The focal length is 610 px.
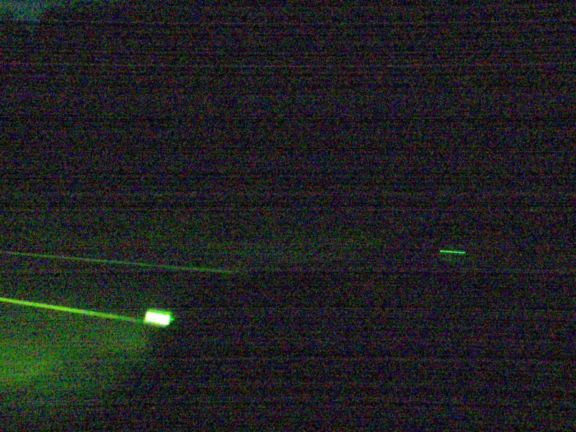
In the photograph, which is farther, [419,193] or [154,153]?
[154,153]

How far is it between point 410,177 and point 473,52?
1770 centimetres

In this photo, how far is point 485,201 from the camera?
52.0 ft

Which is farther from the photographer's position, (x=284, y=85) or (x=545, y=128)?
(x=284, y=85)

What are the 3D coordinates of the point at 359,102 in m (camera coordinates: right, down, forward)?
(2.24, -3.42, 18.88)

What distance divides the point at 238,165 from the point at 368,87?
5.66 metres

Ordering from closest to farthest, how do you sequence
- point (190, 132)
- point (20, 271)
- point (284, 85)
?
point (20, 271)
point (284, 85)
point (190, 132)

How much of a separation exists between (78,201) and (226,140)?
6.30 meters

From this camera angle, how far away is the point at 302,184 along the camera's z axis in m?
19.2

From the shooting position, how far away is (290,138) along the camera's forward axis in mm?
19910

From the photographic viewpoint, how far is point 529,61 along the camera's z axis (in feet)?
96.5

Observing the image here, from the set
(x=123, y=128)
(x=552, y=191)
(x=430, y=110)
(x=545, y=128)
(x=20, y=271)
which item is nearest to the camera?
(x=20, y=271)

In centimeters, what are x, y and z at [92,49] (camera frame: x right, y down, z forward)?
(-1448, -1186, 4496)

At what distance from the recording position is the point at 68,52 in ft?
120

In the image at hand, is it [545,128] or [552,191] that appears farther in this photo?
[545,128]

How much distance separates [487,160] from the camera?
1719cm

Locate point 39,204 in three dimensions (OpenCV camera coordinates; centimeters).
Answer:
(-959, -44, 2370)

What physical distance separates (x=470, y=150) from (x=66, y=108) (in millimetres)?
20428

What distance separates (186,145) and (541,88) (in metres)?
12.7

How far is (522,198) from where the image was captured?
15718 millimetres

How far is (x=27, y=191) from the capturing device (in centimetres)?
2658

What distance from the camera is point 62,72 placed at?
30.4 m

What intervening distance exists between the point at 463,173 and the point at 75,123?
68.6 ft
